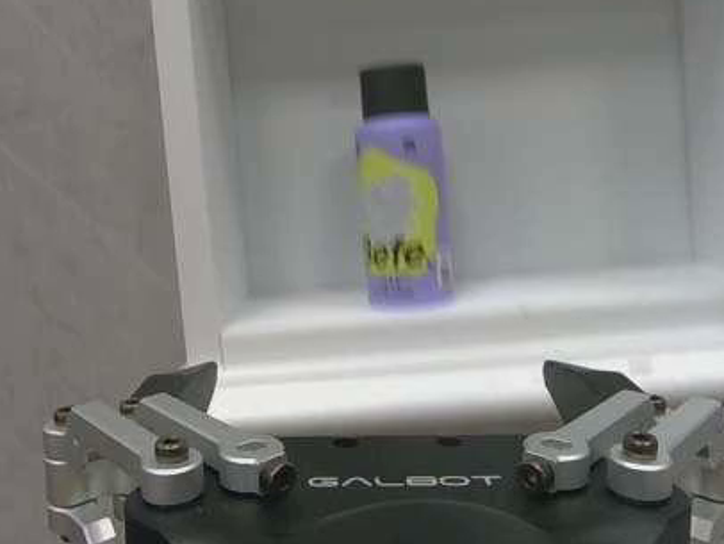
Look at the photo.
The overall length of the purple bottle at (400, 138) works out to 12 cm.
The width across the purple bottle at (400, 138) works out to 4 cm.
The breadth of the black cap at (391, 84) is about 3 cm.
